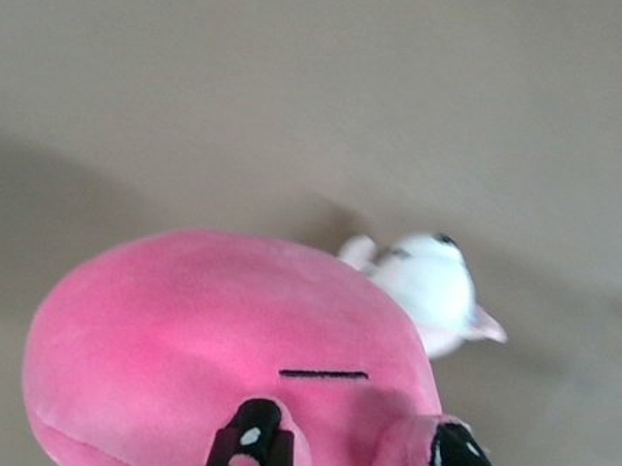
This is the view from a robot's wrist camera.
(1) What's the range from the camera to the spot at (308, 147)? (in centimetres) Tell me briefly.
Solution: Estimated at 56.2 cm.
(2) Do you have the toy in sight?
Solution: yes
